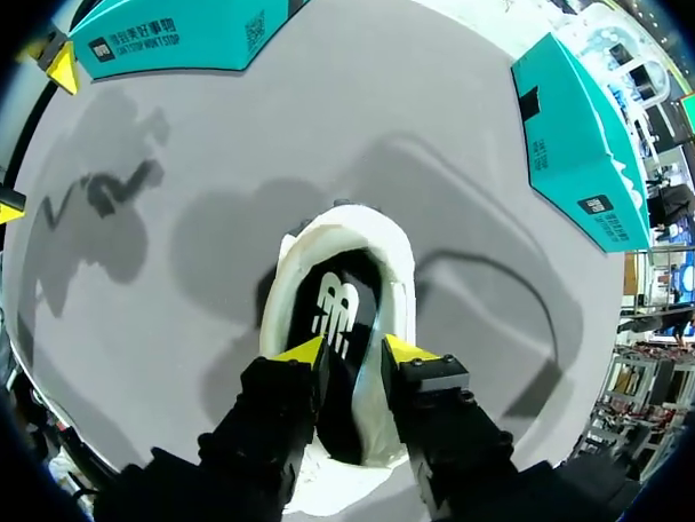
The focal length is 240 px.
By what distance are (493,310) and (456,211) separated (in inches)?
4.77

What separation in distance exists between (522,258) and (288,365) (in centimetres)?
29.9

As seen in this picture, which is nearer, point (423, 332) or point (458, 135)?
point (423, 332)

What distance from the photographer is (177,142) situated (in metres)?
0.18

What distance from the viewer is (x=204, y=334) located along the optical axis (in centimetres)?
18.3

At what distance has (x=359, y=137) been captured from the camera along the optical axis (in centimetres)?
21.7

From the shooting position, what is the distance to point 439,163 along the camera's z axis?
0.760 feet

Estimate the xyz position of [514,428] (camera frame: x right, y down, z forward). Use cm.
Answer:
(26.3, 27.2, 24.6)

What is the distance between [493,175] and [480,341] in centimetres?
19.8

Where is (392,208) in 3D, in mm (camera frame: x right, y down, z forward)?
(42, -48, 219)

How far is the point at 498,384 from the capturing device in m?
0.24

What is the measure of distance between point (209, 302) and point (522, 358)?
37.5 cm

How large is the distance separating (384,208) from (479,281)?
0.427 ft

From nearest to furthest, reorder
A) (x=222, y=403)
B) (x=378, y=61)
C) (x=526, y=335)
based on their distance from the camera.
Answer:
(x=222, y=403) < (x=378, y=61) < (x=526, y=335)

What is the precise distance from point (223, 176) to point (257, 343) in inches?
6.00

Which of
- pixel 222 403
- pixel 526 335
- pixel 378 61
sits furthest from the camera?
pixel 526 335

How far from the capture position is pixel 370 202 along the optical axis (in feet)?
0.71

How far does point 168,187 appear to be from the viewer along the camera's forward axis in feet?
0.59

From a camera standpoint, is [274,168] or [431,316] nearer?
[274,168]

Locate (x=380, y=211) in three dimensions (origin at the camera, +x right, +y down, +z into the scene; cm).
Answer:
(3.0, -4.5, 21.6)

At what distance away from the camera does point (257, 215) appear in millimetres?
197

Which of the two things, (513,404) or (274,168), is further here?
(513,404)

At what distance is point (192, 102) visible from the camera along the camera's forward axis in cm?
18.5
